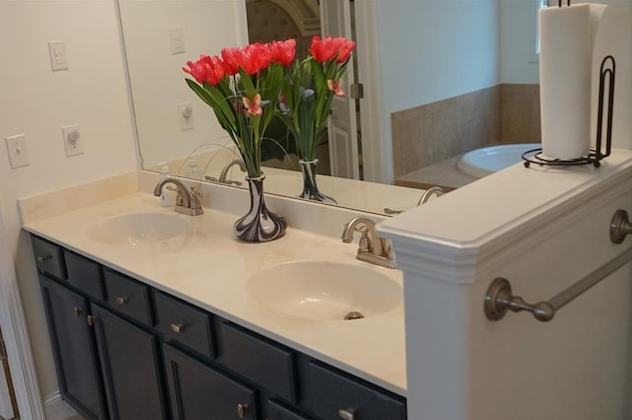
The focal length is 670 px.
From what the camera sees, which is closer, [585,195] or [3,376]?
[585,195]

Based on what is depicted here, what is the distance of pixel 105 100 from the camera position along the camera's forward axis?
2.64m

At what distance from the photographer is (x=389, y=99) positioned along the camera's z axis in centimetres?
182

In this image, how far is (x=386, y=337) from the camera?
1.35m

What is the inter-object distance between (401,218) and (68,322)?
173 centimetres

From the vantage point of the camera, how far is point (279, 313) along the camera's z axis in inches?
59.7

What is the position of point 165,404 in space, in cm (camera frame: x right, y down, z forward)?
(-44, 57, 196)

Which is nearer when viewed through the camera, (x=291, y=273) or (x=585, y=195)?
(x=585, y=195)

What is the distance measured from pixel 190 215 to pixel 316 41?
0.84 meters

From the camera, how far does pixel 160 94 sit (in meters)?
2.65

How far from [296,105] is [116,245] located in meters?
0.85

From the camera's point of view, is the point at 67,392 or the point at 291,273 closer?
the point at 291,273

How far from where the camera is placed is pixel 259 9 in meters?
2.19

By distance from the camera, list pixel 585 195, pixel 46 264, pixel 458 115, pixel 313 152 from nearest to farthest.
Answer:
1. pixel 585 195
2. pixel 458 115
3. pixel 313 152
4. pixel 46 264

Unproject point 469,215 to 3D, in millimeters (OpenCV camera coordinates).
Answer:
(246, 9, 1072)

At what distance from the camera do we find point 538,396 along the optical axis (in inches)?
47.1

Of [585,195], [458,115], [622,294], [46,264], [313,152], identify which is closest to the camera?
[585,195]

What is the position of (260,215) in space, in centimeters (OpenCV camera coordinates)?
(-17, 2, 204)

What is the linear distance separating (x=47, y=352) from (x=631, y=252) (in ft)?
7.16

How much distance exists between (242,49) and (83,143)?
0.88m

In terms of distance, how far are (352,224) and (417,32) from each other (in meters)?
0.54

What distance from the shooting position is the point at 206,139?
8.15 feet

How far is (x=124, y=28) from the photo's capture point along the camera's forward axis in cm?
263
